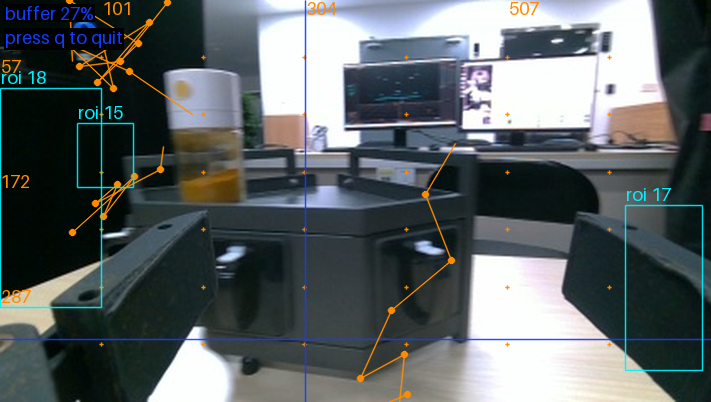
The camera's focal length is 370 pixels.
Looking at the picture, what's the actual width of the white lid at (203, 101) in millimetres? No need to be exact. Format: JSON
{"value_mm": 50}
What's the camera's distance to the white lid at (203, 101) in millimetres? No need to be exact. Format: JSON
{"value_mm": 253}
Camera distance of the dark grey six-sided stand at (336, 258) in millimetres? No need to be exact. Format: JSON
{"value_mm": 217}
